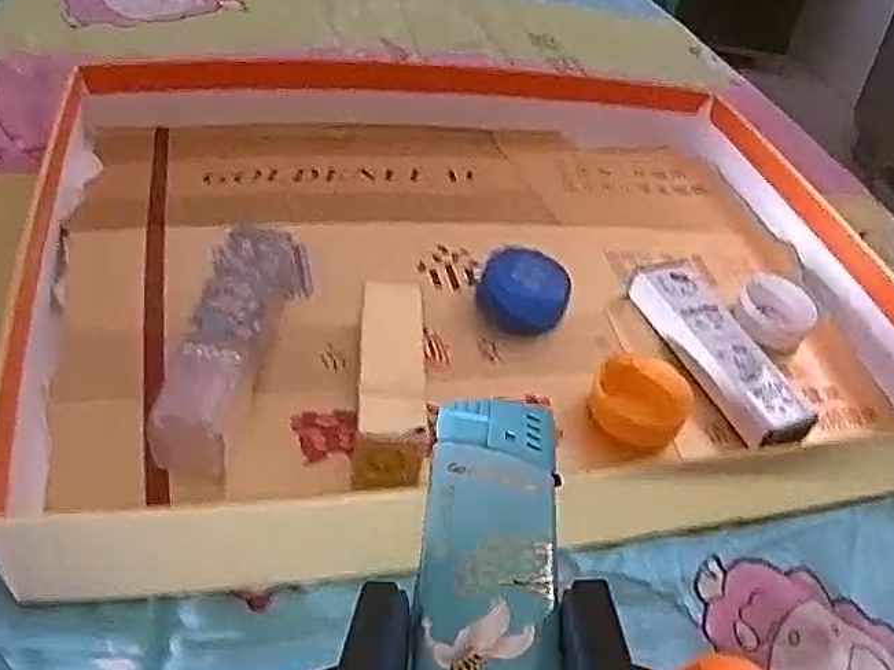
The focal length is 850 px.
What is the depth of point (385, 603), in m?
0.113
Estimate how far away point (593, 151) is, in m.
0.380
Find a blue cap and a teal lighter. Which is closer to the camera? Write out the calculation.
Blue cap: pixel (525, 287), depth ≈ 26.4 cm
Teal lighter: pixel (486, 603), depth ≈ 11.6 cm
Compare the depths: 11.6 < 26.4
Closer to the camera: teal lighter
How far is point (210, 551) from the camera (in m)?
0.170
